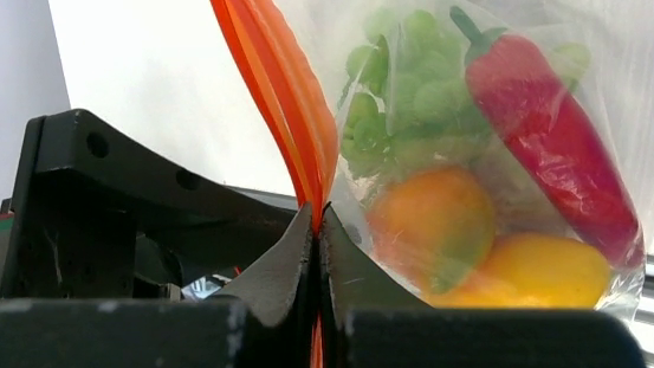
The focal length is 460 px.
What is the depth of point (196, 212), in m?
0.161
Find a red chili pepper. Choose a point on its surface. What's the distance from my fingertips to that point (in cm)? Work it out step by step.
Where the fingertips would meet: pixel (313, 245), depth ≈ 14.9 cm
Red chili pepper: pixel (543, 136), depth ≈ 25.2 cm
Forward = object depth − fingertip depth = 25.2 − 14.9 = 10.3 cm
Right of the fingertips ≈ 12.5 cm
Down from the fingertips ≈ -4.7 cm
Total distance = √(forward² + right² + down²) = √(10.3² + 12.5² + (-4.7)²) = 16.9 cm
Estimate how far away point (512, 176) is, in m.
0.259
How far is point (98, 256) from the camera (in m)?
0.145
